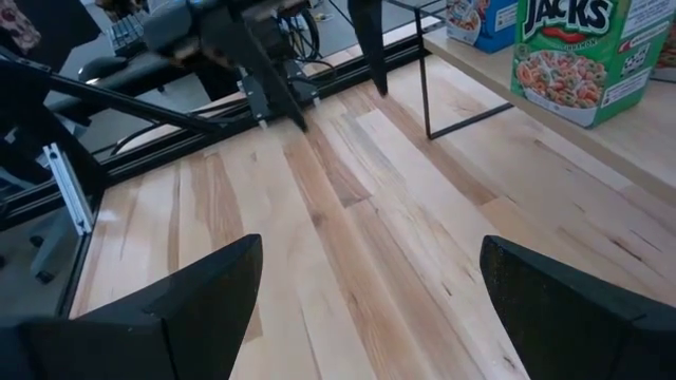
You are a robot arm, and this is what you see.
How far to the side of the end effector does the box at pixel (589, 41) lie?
Right by 134 mm.
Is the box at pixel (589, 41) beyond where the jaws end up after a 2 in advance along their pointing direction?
Yes.
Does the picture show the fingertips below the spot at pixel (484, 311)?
No.
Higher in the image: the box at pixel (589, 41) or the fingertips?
The box at pixel (589, 41).
